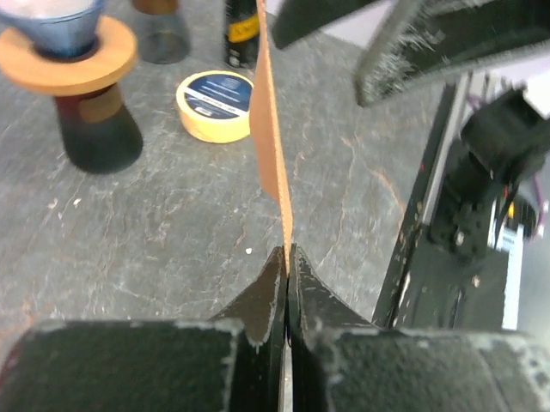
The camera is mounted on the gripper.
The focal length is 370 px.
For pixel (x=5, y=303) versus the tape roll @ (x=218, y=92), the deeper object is the tape roll @ (x=218, y=92).
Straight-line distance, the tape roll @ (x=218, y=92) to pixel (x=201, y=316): 29.1 cm.
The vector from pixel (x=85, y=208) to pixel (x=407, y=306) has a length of 37.3 cm.
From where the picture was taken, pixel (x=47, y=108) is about 50.6 cm away.
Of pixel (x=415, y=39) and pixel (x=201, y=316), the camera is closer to pixel (x=415, y=39).
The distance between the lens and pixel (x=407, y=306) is 39.3 cm.
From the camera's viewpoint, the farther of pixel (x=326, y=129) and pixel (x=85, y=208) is pixel (x=326, y=129).
